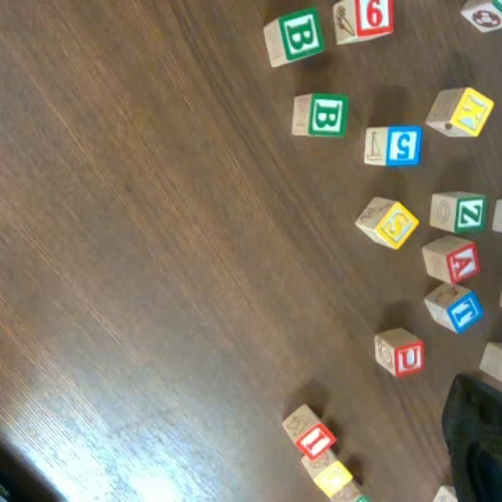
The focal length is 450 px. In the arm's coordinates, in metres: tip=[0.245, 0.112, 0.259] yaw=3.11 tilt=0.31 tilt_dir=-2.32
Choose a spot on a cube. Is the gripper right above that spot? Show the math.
Cube: pixel (385, 222)
Going straight down, the gripper lands at: (122, 218)
Offset right in the image ≈ 0.212 m
Offset up in the image ≈ -0.004 m
Image right, in the arm's axes = (cos(yaw), sin(yaw)) = (cos(3.11), sin(3.11)) = (-1.000, 0.032)
Image up, in the arm's axes = (-sin(yaw), cos(yaw)) = (-0.032, -1.000)
Move = offset right × image right + offset up × image up = 0.212 × (-1.000, 0.032) + (-0.004) × (-0.032, -1.000) = (-0.212, 0.011) m
New position = tip + move = (0.245, 0.112) + (-0.212, 0.011) = (0.033, 0.123) m
Distance to move = √((-0.212)² + 0.011²) = 0.212 m
Lined up (within 0.02 m)? 0.212 ≥ 0.02, so no
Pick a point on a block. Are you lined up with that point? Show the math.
Block: pixel (463, 106)
Going straight down, the gripper lands at: (122, 218)
Offset right in the image ≈ 0.271 m
Offset up in the image ≈ 0.089 m
Image right, in the arm's axes = (cos(yaw), sin(yaw)) = (cos(3.11), sin(3.11)) = (-1.000, 0.032)
Image up, in the arm's axes = (-sin(yaw), cos(yaw)) = (-0.032, -1.000)
Move = offset right × image right + offset up × image up = 0.271 × (-1.000, 0.032) + 0.089 × (-0.032, -1.000) = (-0.274, -0.080) m
New position = tip + move = (0.245, 0.112) + (-0.274, -0.080) = (-0.029, 0.032) m
Distance to move = √((-0.274)² + (-0.080)²) = 0.285 m
Lined up (within 0.02 m)? 0.285 ≥ 0.02, so no
